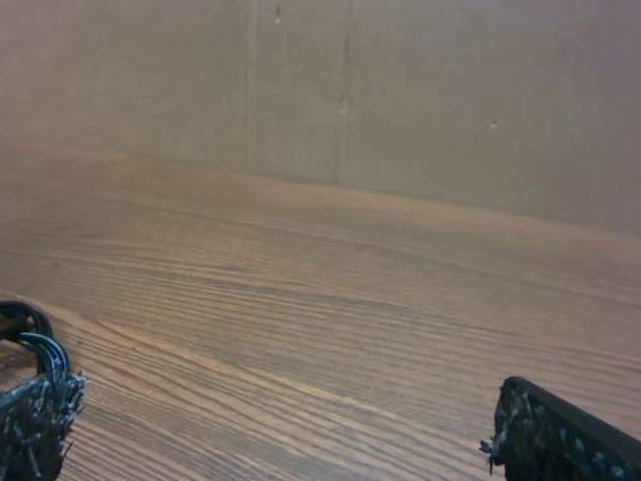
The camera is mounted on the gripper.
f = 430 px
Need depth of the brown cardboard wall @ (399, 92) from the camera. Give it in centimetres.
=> 57.0
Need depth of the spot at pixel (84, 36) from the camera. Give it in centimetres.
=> 67.5
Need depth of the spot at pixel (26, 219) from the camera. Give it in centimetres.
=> 51.6
